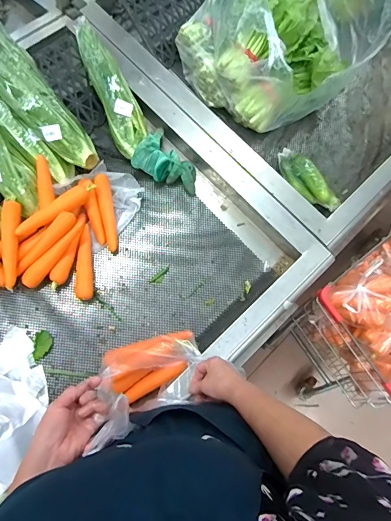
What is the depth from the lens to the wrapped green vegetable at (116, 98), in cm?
87.5
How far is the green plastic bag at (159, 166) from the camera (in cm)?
88.3
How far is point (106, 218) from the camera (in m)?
0.832
